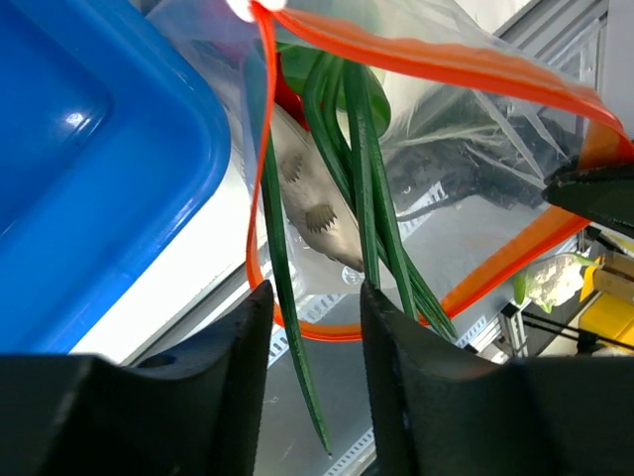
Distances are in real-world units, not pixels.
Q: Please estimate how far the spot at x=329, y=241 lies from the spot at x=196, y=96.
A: 10.1 centimeters
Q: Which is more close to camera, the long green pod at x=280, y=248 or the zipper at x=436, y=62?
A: The zipper
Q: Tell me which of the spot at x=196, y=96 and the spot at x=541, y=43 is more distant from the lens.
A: The spot at x=541, y=43
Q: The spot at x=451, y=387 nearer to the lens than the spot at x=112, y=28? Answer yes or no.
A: Yes
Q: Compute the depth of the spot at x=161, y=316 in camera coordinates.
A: 37.8 centimeters
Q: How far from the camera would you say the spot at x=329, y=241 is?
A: 22.0 centimeters
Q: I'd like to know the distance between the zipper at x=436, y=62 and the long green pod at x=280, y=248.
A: 7.7 centimeters
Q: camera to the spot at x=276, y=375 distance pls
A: 49.8 centimeters
